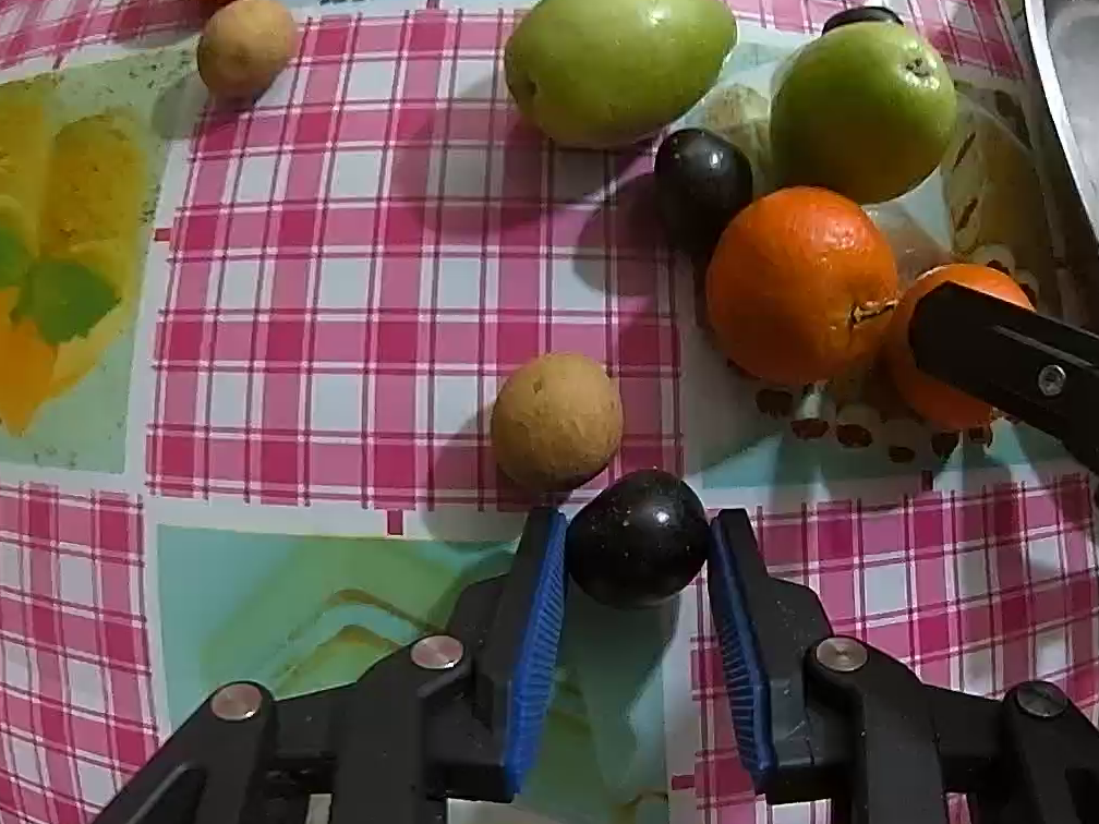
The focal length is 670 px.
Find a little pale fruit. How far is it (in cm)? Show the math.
Position in the image: (554, 416)
Opposite edges: (556, 352), (556, 489)
Apparent span = 489 − 352 = 137 px
Real span ≈ 2.5 cm
Distance = focal length × real span ÷ apparent span = 670 × 2.5 ÷ 137 = 12.2 cm
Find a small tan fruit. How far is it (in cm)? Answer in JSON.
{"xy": [251, 37], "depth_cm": 12.5}
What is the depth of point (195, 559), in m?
0.120
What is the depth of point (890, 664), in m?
0.071
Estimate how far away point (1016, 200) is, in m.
0.171
